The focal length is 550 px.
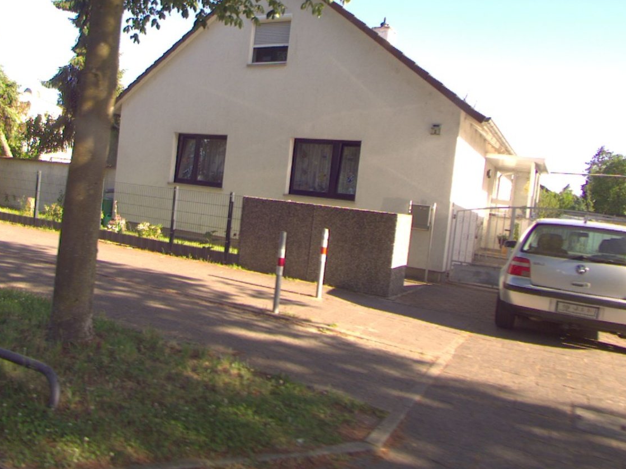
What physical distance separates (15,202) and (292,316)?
45.7 ft

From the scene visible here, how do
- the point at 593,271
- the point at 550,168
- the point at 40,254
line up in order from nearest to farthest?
the point at 593,271 → the point at 40,254 → the point at 550,168

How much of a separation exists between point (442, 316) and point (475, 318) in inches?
18.1

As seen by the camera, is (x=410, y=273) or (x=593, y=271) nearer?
(x=593, y=271)

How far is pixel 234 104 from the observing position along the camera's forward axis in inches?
509

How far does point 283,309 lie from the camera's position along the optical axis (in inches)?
275

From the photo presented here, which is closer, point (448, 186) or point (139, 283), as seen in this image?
point (139, 283)

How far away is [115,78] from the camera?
415cm

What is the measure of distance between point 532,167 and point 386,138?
19.0 feet

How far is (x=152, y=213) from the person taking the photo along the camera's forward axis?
549 inches

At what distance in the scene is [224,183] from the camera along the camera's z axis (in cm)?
1305

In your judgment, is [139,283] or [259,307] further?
[139,283]

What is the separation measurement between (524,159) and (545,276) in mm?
7927

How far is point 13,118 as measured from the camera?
637 inches

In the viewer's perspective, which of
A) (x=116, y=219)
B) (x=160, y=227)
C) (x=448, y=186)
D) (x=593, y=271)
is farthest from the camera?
(x=160, y=227)

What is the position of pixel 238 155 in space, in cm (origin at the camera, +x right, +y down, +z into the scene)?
(-177, -181, 1289)

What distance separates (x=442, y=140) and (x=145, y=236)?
657 centimetres

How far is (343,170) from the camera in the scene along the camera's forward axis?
1247 cm

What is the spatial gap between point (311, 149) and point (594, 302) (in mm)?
7277

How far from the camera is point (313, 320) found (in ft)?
21.5

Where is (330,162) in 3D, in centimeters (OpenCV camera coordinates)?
(37, -157, 1264)

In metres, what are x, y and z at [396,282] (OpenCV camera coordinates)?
(1.28, 0.72, 8.98)

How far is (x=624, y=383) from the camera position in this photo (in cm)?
582
